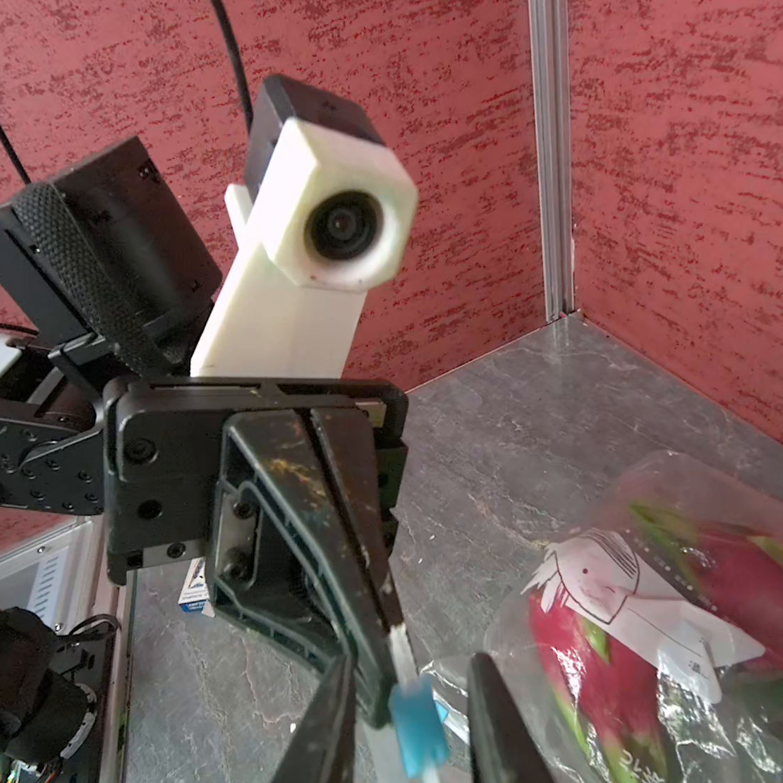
the zip-top bag located at (659,608) L-R distance from jaws: Right by 16.9 centimeters.
the zip-top bag located at (659,608) depth: 32.7 centimeters.
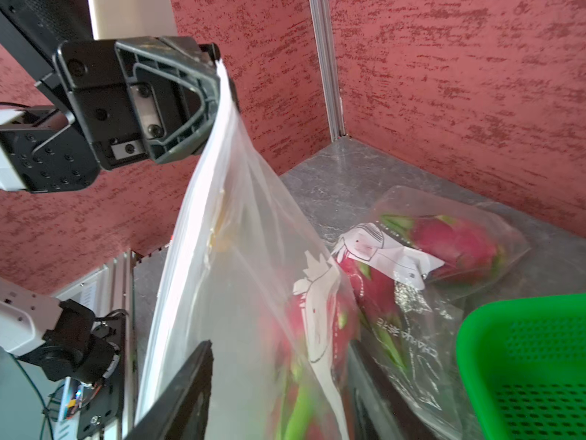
the green perforated basket located at (541,343) L-R distance from jaws: Right by 28.5 centimeters.
the green perforated basket located at (541,343) depth: 26.8 centimeters.
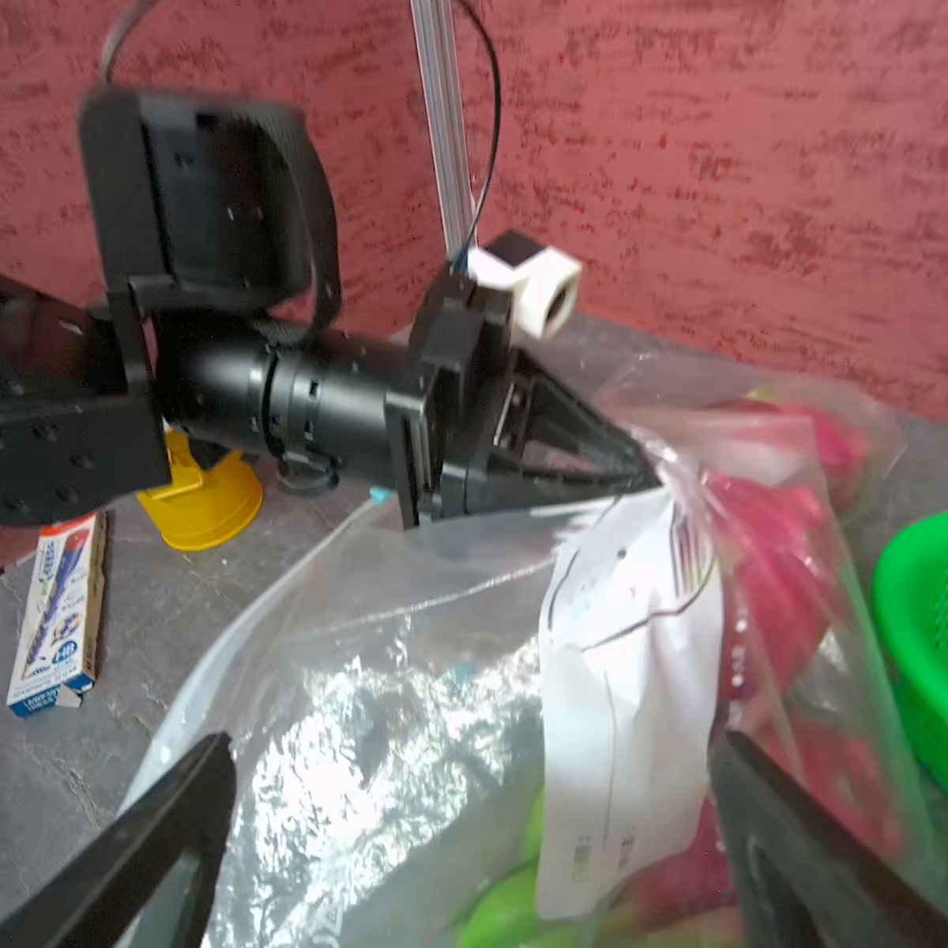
the white label L-R distance from jaws: Right by 4.4 centimeters.
the white label depth: 15.3 centimeters.
